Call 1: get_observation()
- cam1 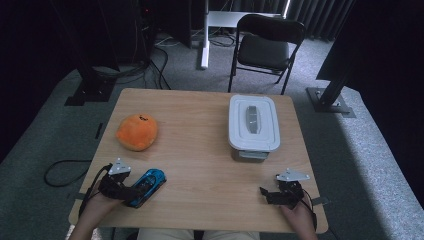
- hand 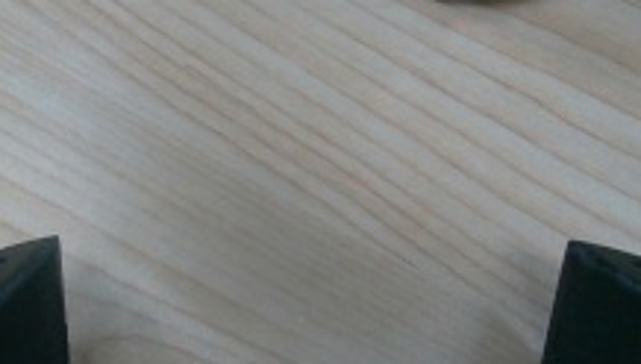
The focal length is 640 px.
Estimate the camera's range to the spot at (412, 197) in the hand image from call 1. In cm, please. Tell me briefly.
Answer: 12.1 cm, roughly.
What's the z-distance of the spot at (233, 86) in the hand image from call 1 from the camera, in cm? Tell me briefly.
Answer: Depth: 13.2 cm.
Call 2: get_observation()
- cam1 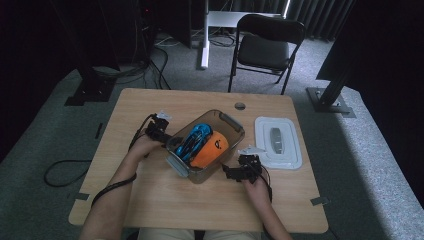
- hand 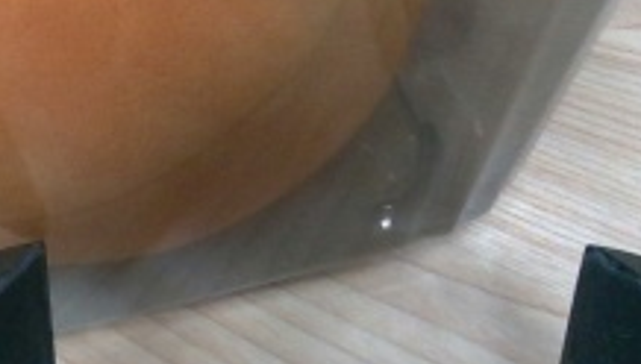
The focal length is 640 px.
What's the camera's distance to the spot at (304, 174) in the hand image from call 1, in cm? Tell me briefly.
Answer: The spot at (304, 174) in the hand image from call 1 sits about 12.2 cm away.
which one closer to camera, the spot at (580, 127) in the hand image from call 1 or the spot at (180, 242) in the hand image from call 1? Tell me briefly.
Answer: Going with the spot at (180, 242) in the hand image from call 1.
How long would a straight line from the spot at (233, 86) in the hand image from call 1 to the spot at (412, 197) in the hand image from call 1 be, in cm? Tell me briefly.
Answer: Estimated: 4.3 cm.
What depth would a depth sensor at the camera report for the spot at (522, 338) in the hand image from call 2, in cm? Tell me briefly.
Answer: 13.0 cm from the camera.
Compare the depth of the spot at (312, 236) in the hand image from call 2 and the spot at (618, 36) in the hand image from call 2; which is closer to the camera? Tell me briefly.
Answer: The spot at (312, 236) in the hand image from call 2 is in front.
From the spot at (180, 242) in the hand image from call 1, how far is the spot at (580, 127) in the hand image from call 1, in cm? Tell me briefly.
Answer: It's about 8.2 cm.
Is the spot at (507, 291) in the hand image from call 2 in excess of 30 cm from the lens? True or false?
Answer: False
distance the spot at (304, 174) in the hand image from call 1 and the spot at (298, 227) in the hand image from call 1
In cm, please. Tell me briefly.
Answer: approx 1.2 cm
